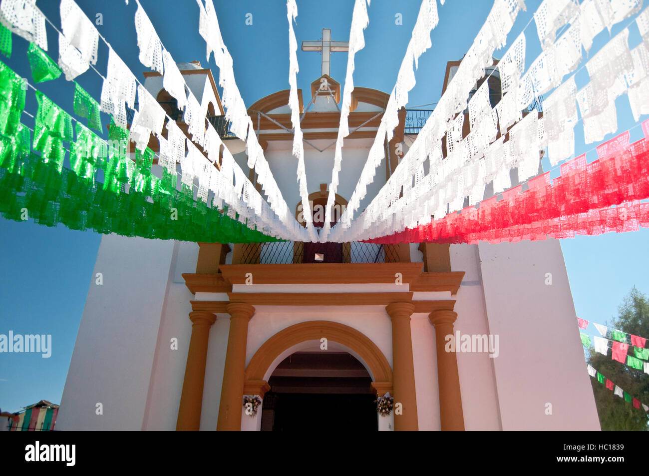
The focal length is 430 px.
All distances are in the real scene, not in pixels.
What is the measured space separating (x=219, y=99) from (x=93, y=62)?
891 centimetres

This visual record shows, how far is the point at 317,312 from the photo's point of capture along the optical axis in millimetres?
7562

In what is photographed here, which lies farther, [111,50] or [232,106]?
[232,106]

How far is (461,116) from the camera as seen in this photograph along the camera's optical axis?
3010 mm

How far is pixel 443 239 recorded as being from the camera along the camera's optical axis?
5.49 metres

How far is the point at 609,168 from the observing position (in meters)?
2.36

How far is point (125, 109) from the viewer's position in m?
2.75

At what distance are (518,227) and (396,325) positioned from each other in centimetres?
356

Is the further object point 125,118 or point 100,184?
point 100,184

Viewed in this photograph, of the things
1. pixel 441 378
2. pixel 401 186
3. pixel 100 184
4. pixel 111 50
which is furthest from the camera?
pixel 441 378

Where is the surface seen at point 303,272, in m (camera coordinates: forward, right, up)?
(7.49, -0.36, -0.60)

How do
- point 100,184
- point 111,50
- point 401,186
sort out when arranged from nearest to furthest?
point 111,50, point 100,184, point 401,186

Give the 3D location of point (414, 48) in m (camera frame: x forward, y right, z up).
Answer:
(2.35, 0.49, 1.03)

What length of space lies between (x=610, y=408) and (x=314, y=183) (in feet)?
39.7

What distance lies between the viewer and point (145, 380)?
7.30 meters

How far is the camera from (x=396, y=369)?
679 cm

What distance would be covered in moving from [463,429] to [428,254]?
2928 mm

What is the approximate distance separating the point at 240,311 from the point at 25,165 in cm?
499

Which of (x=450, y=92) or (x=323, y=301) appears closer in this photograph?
(x=450, y=92)

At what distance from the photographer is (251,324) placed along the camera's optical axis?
7.50 m

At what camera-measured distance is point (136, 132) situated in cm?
286

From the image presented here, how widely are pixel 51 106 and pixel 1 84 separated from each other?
0.39 m
